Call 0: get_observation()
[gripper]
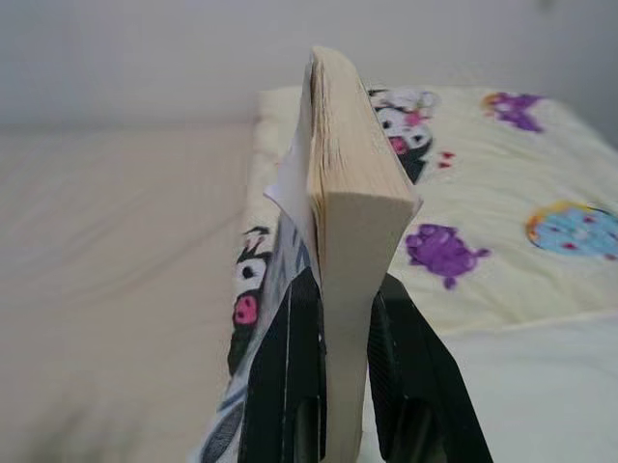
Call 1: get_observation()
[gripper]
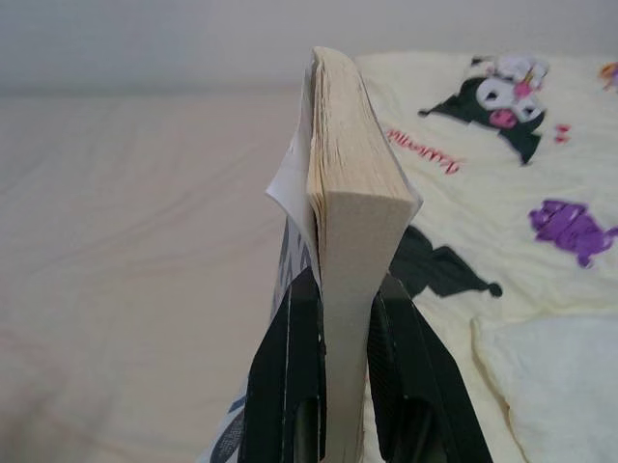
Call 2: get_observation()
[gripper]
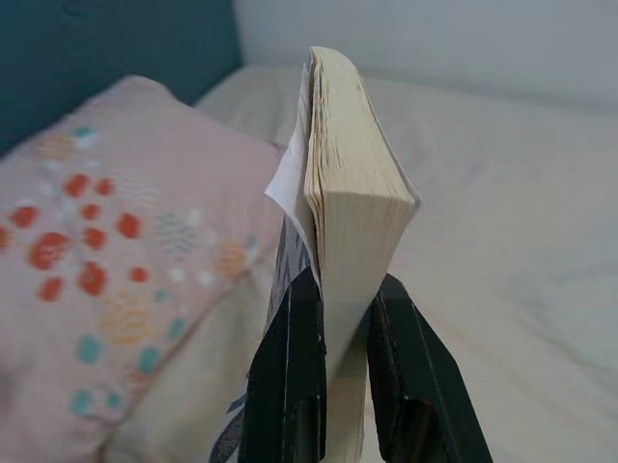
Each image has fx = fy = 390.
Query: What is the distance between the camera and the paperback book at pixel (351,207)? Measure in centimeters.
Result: 7.8 centimetres.
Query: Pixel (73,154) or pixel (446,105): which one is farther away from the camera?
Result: Pixel (446,105).
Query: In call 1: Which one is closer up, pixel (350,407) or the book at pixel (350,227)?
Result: The book at pixel (350,227).
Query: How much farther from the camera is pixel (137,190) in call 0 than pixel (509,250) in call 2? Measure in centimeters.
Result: 22.5 centimetres.
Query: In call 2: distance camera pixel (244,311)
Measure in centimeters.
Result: 52.0 centimetres.
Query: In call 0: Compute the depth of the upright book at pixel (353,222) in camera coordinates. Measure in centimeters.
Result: 7.3 centimetres.
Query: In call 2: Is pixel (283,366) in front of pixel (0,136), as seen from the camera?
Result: Yes.
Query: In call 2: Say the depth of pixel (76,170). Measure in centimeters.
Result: 49.1 centimetres.
